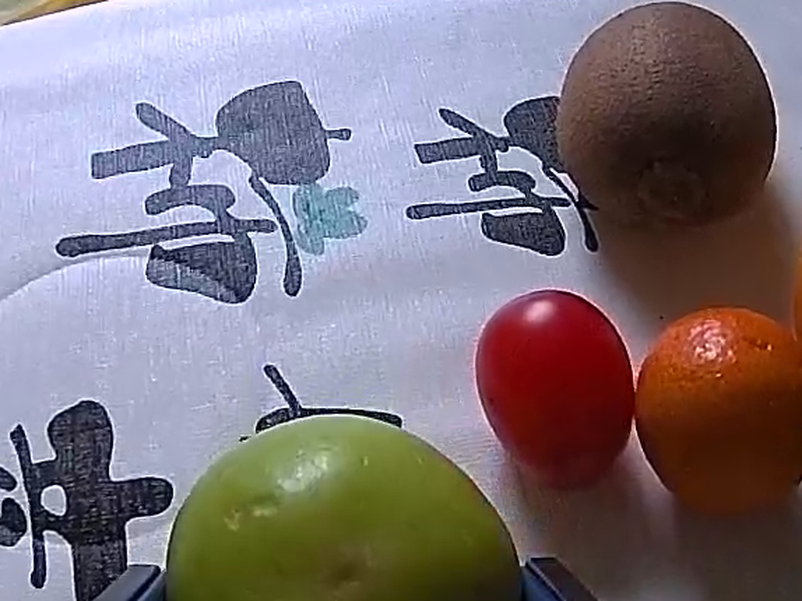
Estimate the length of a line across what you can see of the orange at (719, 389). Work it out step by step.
True size ~ 3.5 cm
Endpoints: (694, 313), (759, 507)
Size in pixels = sqrt((759 - 694)**2 + (507 - 313)**2) = 205 px
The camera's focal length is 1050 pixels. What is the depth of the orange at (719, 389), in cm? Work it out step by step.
Distance from the camera = focal length * true size / size in pixels = 1050 * 3.5 / 205 = 17.9 cm
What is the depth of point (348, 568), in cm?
12.5
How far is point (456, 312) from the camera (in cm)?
21.5
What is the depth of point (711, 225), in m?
0.227
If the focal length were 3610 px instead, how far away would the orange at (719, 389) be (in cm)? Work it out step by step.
Distance from the camera = focal length * true size / size in pixels = 3610 * 3.5 / 205 = 61.6 cm
